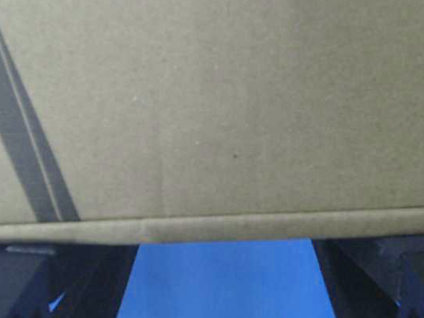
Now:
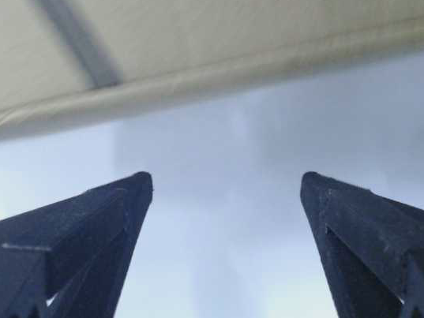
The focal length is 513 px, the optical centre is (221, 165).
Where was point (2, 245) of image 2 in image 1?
on the gripper
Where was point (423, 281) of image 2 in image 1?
on the gripper
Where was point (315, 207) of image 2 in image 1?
on the gripper
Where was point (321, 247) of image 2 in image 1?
on the gripper
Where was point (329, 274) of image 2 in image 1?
on the gripper
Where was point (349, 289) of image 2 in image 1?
on the gripper
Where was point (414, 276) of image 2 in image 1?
on the gripper
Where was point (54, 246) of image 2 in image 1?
on the gripper
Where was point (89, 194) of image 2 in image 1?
on the gripper
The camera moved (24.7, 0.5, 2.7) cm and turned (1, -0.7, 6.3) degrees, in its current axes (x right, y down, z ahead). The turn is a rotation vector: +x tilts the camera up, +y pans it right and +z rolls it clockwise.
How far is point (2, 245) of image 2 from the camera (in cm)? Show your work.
In image 1: it moves with the camera, so can't triangulate
Depth ≈ 9.0 cm
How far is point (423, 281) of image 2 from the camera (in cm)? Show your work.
In image 1: it moves with the camera, so can't triangulate
Depth ≈ 7.8 cm
